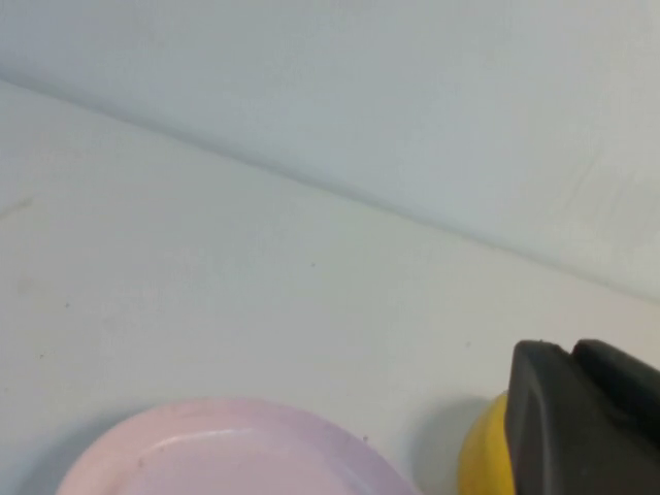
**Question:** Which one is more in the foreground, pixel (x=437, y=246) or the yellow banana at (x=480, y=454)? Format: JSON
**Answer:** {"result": "yellow banana at (x=480, y=454)"}

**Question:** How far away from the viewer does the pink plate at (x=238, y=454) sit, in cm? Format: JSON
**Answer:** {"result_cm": 32.9}

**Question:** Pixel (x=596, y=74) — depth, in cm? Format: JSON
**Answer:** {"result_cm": 67.0}

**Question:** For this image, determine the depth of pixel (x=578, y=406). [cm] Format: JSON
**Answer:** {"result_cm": 8.5}

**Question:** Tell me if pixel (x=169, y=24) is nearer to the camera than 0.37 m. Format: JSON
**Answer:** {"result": false}

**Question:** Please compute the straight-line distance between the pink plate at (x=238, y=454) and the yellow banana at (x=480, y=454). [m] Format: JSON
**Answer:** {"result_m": 0.133}

